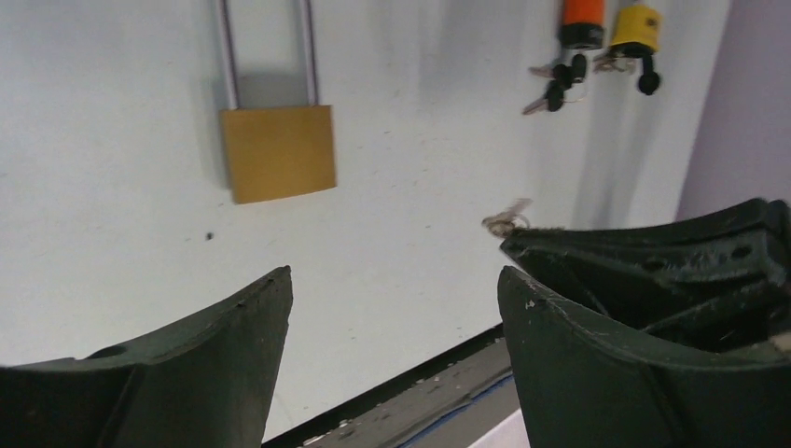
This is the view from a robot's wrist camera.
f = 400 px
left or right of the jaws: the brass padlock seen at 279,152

left

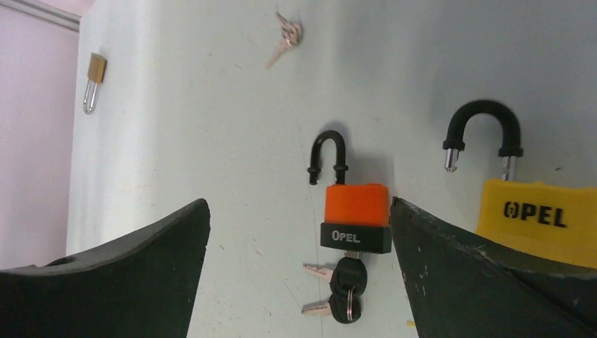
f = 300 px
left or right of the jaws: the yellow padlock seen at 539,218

right

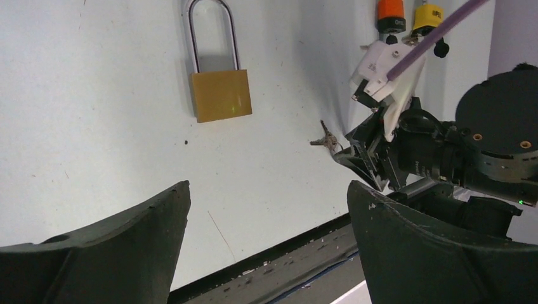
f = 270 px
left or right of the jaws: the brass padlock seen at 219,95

left

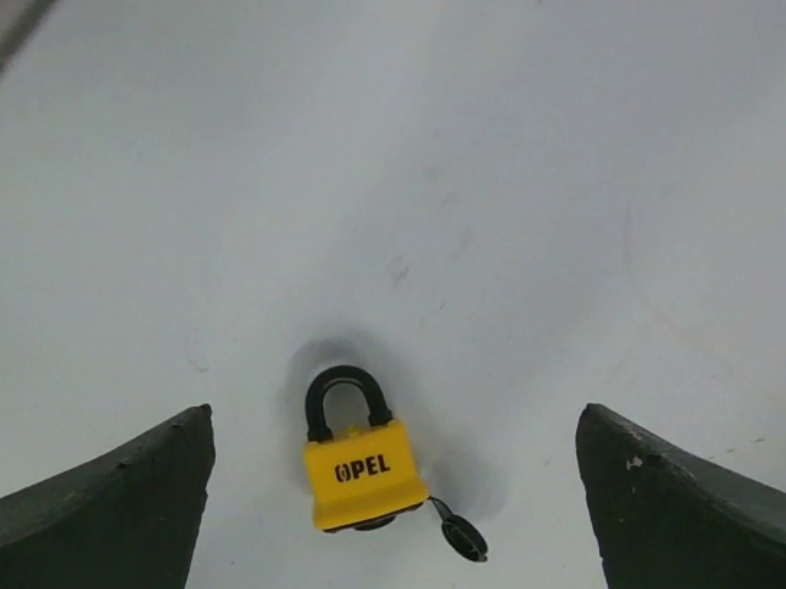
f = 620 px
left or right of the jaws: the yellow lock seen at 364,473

left

